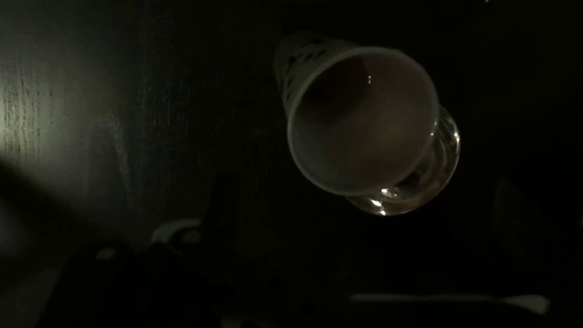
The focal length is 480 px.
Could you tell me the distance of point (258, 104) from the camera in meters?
0.469

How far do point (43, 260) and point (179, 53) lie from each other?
0.863ft

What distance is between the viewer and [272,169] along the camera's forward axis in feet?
1.652

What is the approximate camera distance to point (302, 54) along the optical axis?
0.351m

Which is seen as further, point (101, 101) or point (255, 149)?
point (255, 149)

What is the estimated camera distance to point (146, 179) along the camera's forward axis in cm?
47.9

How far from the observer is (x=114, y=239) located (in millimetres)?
500

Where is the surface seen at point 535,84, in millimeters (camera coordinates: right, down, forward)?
(263, -86, 523)

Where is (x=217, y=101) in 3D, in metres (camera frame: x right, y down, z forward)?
(-0.072, -0.061, 0.458)

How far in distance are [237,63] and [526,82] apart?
1.022 ft

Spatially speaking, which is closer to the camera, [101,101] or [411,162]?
[411,162]

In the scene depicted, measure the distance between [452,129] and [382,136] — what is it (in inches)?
6.25

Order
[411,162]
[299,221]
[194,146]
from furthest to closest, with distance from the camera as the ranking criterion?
[299,221], [194,146], [411,162]

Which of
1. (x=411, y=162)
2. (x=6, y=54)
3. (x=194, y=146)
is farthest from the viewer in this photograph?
(x=194, y=146)

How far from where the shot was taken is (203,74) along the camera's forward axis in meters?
0.444

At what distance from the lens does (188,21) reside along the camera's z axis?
0.420m

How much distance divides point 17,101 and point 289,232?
0.305 meters

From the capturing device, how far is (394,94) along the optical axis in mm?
368

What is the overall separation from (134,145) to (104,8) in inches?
5.13

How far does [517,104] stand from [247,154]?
300mm

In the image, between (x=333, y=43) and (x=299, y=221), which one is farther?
(x=299, y=221)

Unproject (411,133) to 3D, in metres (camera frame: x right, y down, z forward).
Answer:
(0.085, -0.022, 0.342)

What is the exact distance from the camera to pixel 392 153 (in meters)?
0.351
